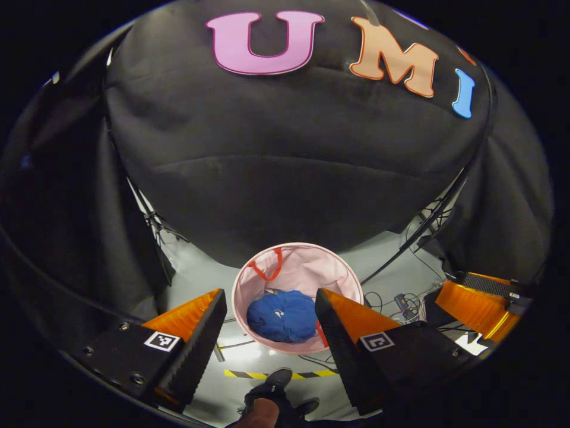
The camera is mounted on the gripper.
Along the viewing direction, how far away is the blue clothes seen at (282,315)?
A. 3034 mm B. 653 mm C. 1408 mm
B
Which one is closer up, the spot at pixel (253,141) or the pink laundry hamper seen at (307,264)?
A. the pink laundry hamper seen at (307,264) B. the spot at pixel (253,141)
B
What's the depth of the spot at pixel (266,161) in this frame?
A. 534 mm B. 1149 mm
A
Which sits further from the lens, the red handle seen at (272,267) or the floor seen at (200,279)?
A. the red handle B. the floor
B
Need to know how much deeper the spot at pixel (402,291) is than the spot at pixel (364,200).
A. 331 mm B. 184 mm
A
